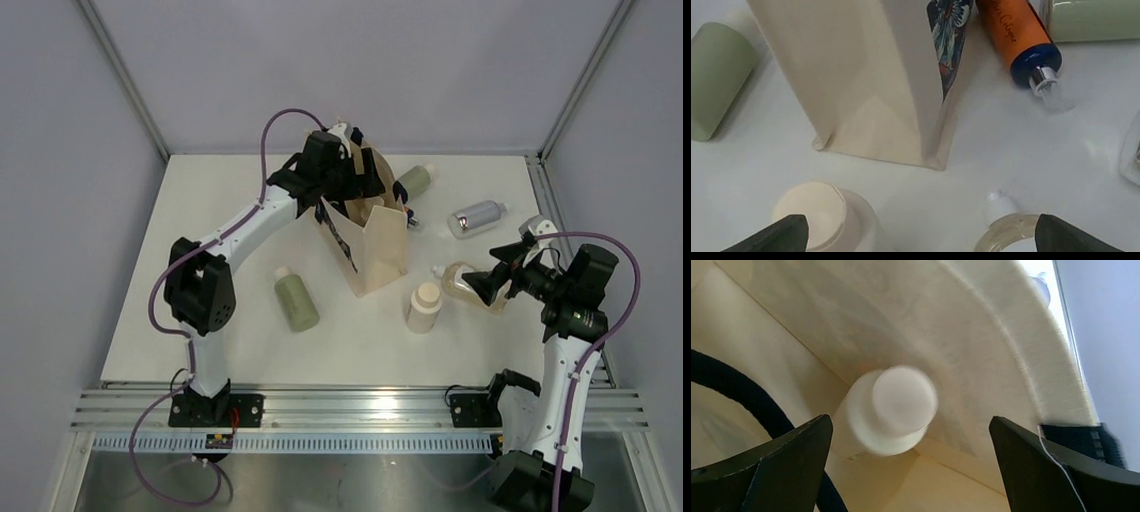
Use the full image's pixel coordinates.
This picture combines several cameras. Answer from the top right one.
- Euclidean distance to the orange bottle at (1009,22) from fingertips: 36.2 centimeters
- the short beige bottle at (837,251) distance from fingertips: 11.7 centimeters
